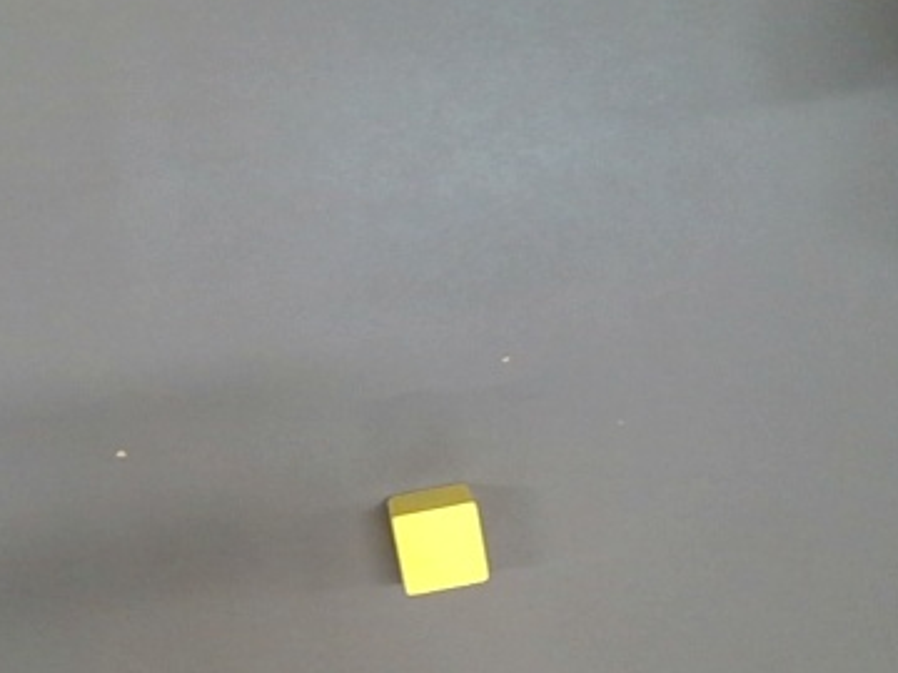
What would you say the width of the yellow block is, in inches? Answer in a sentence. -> To grasp the yellow block, the gripper must open about 1.9 inches.
